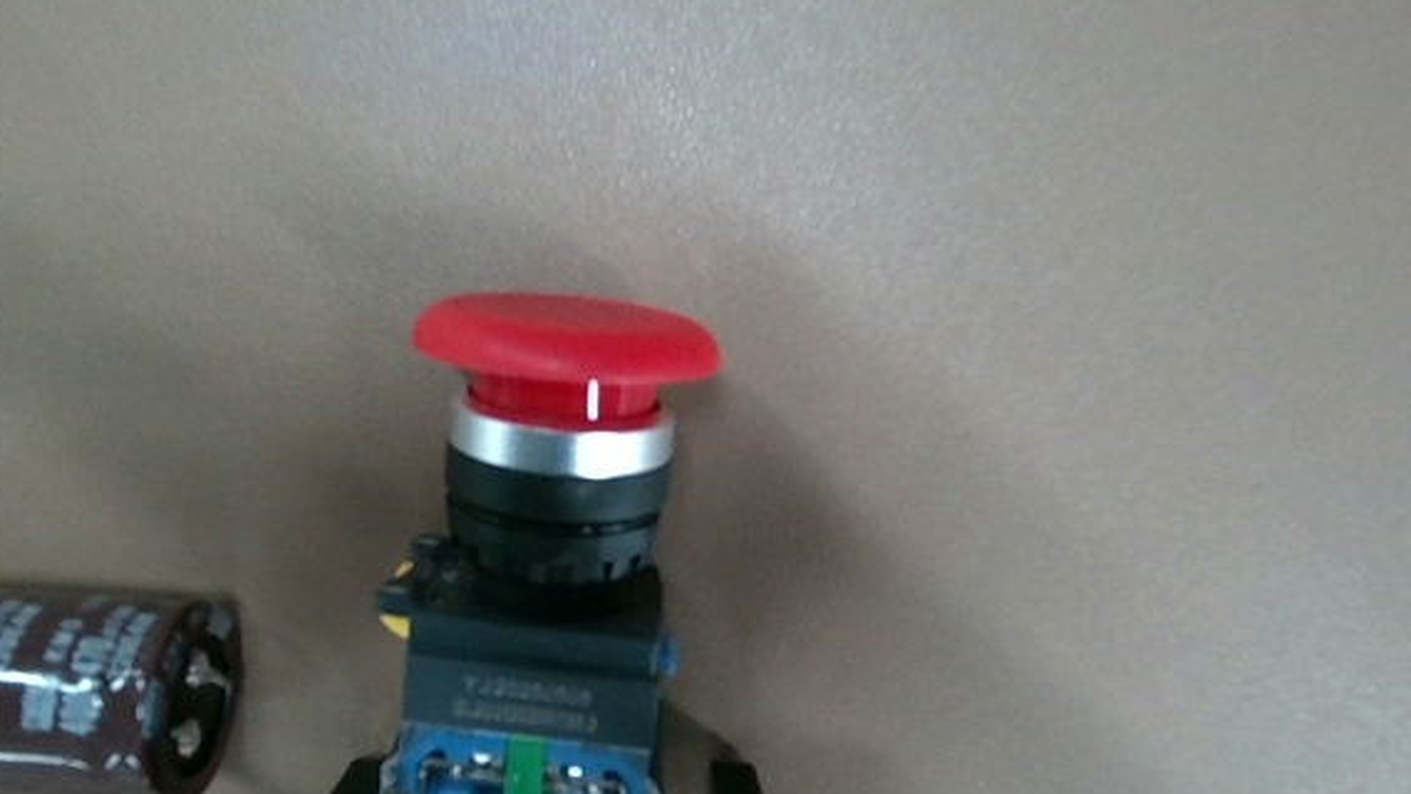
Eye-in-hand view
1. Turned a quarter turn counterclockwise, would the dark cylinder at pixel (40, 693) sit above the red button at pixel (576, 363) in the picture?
no
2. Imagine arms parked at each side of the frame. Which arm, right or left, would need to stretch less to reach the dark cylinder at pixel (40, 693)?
left
